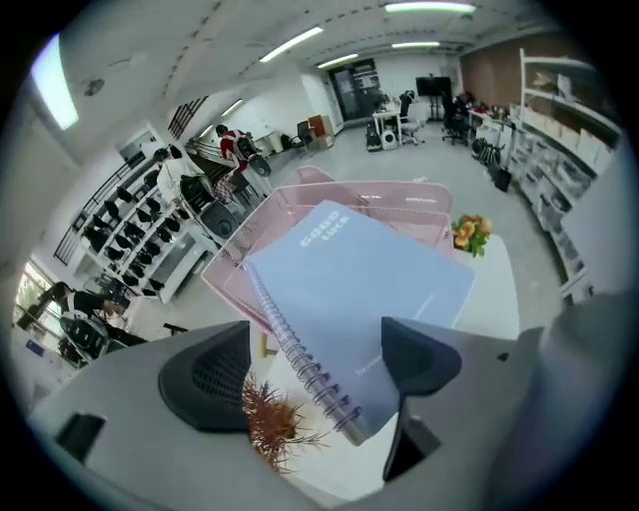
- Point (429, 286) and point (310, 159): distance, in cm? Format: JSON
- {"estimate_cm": 444.7}
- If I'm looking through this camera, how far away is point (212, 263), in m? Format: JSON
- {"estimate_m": 0.217}
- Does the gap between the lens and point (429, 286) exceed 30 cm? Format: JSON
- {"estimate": false}
